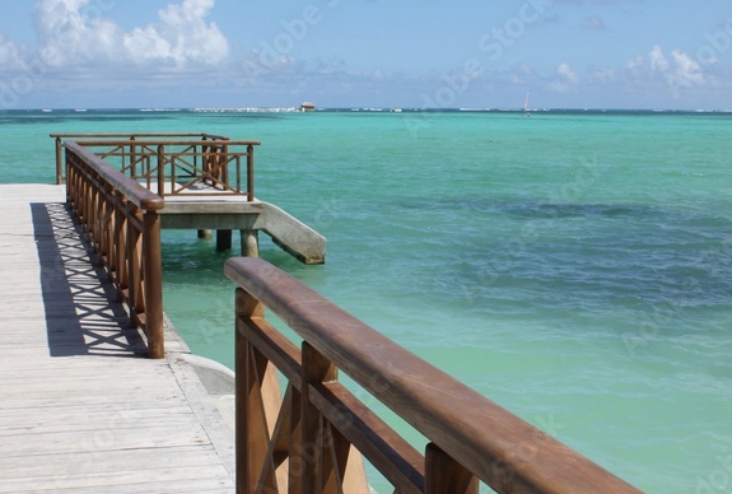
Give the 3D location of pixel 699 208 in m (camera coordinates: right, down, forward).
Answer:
(9.26, -1.08, 29.02)

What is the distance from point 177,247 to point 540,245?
696cm

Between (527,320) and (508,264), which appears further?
(508,264)

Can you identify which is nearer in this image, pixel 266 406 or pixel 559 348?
pixel 266 406

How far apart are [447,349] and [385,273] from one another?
18.2 ft

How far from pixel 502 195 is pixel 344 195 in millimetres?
4930

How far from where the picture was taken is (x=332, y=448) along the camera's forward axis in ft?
7.80

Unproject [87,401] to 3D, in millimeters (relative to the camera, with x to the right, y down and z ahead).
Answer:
(-1342, 746, 5082)

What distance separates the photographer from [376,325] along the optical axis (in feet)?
41.9

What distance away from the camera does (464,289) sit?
1543 cm

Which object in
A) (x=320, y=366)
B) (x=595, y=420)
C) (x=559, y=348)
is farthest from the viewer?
(x=559, y=348)

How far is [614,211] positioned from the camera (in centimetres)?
2742

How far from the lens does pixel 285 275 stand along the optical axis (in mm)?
2997

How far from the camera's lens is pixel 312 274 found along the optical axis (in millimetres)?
16705

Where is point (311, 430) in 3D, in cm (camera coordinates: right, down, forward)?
(-13, 45, 254)

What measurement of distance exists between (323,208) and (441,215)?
3625mm

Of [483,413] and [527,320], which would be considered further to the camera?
[527,320]

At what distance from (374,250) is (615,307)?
21.5ft

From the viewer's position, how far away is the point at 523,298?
1467 centimetres

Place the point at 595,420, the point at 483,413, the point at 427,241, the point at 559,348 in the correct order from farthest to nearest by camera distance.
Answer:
1. the point at 427,241
2. the point at 559,348
3. the point at 595,420
4. the point at 483,413

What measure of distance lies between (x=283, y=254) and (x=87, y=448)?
47.9 ft

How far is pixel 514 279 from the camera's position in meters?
16.3

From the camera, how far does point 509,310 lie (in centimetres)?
1385
